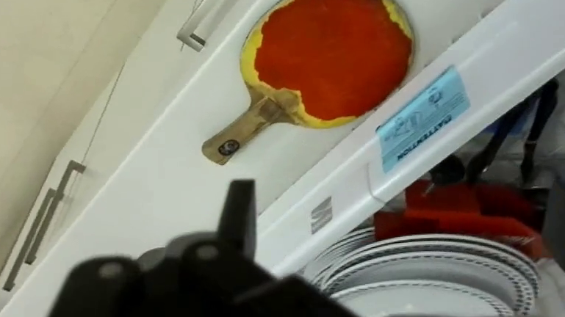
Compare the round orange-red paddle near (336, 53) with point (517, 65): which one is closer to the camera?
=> point (517, 65)
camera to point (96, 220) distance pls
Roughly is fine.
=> approximately 27 inches
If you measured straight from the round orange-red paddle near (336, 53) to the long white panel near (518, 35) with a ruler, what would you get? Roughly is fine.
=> approximately 6 inches
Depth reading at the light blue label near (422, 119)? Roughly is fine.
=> approximately 19 inches
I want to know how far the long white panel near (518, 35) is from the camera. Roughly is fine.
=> approximately 17 inches
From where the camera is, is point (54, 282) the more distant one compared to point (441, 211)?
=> yes
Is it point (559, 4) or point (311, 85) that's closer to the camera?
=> point (559, 4)
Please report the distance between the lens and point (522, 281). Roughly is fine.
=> approximately 23 inches
